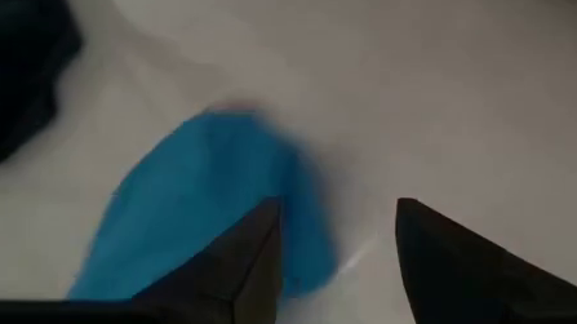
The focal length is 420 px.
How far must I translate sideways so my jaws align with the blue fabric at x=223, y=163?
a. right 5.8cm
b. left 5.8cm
b
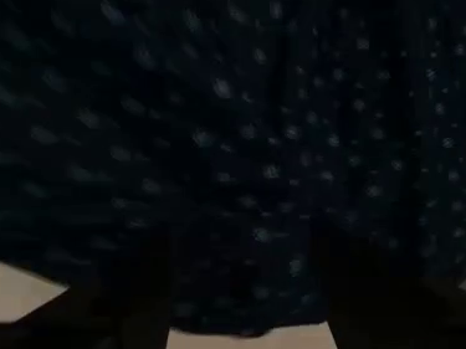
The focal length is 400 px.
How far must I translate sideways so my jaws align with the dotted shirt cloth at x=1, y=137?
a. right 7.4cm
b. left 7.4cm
b
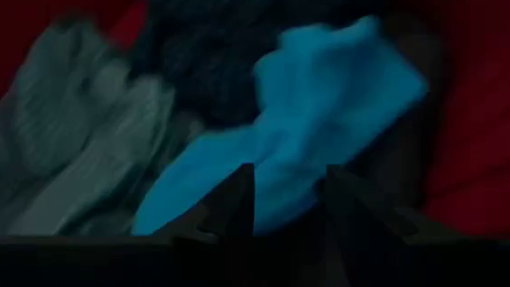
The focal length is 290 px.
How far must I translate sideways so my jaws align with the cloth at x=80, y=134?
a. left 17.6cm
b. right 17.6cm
a
